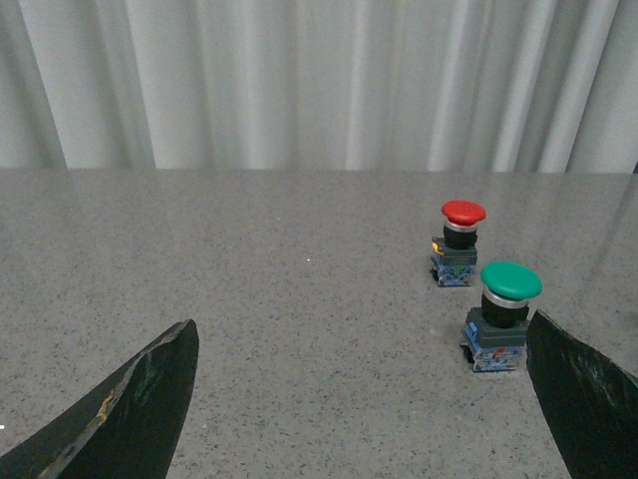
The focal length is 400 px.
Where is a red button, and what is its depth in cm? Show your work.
Location: (464, 214)
Edge pixels: (443, 213), (485, 213)
Apparent size = 485 - 443 = 42 px
Physical size ≈ 3.7 cm
Distance = focal length * physical size / apparent size = 400 * 3.7 / 42 = 35.2 cm
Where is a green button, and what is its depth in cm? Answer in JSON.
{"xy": [510, 279], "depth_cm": 26.0}
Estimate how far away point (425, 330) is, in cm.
32.4
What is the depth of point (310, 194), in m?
0.58
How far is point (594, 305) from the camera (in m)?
0.36
